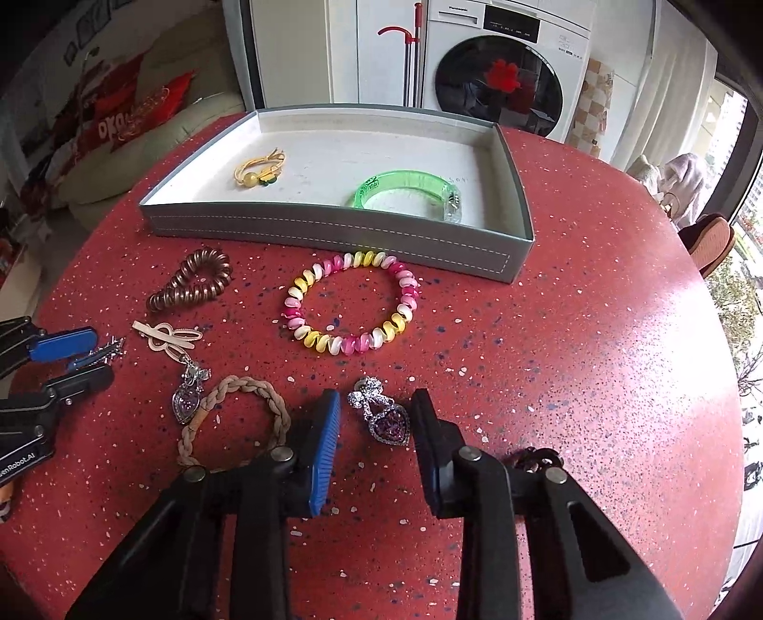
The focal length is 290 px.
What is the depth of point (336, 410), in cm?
11.1
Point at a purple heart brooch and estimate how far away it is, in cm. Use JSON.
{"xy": [384, 420], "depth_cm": 12.2}
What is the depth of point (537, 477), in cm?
6.7
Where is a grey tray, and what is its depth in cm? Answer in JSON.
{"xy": [334, 229], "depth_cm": 16.0}
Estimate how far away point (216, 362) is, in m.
0.14
